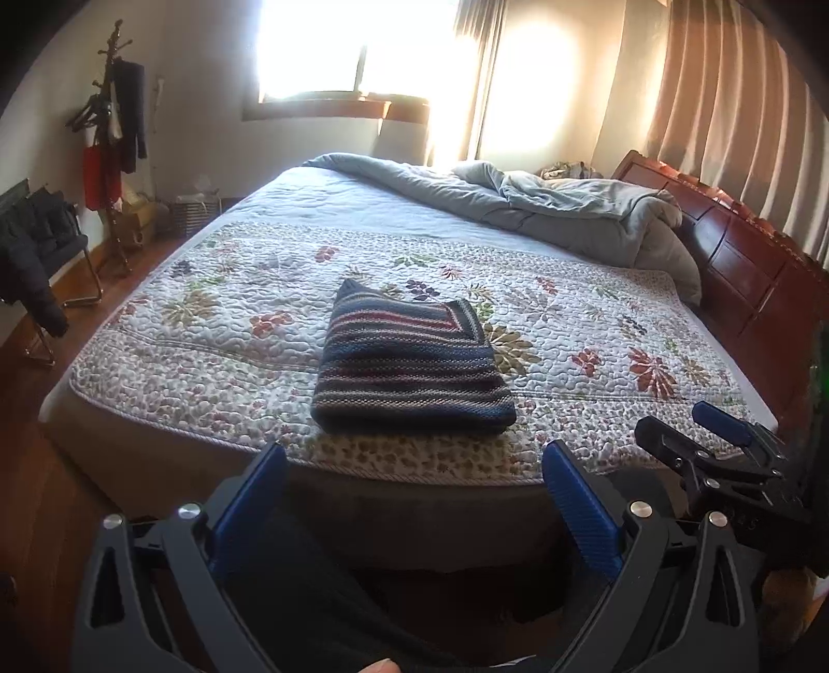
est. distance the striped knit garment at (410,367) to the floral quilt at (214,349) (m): 0.318
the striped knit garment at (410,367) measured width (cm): 24.4
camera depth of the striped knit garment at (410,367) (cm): 40.5
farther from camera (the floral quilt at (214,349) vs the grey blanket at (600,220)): grey blanket
